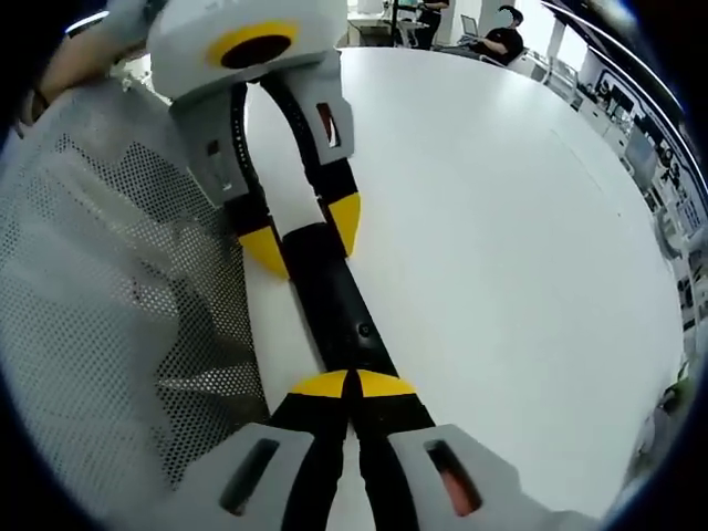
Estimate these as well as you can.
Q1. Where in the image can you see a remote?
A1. (332, 304)

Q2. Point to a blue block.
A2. Not in the image

